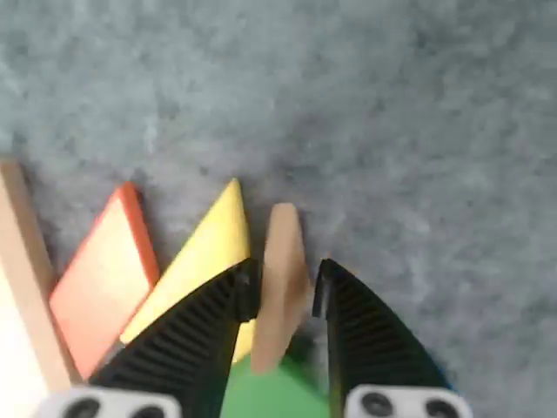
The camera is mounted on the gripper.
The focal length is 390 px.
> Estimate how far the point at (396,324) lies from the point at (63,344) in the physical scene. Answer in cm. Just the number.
11.0
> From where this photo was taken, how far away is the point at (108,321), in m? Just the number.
0.129
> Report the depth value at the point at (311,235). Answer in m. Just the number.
0.125
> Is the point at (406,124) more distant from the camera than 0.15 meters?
No
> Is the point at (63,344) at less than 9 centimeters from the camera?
No
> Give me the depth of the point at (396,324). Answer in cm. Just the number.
9.7
